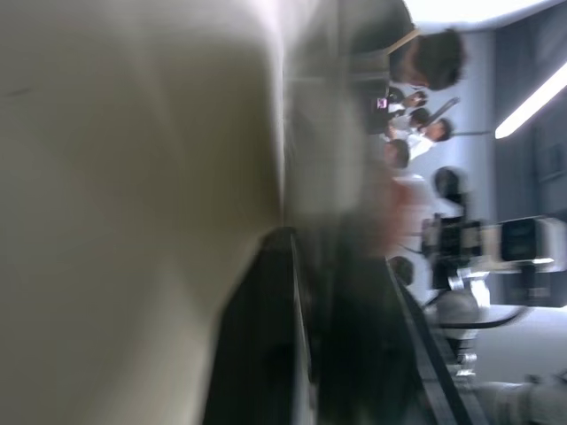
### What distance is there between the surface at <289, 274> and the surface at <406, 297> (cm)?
~2.4 centimetres.

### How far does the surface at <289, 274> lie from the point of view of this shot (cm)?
~6.9 centimetres.

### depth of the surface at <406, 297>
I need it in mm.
~70 millimetres.

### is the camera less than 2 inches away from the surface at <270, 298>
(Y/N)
N.

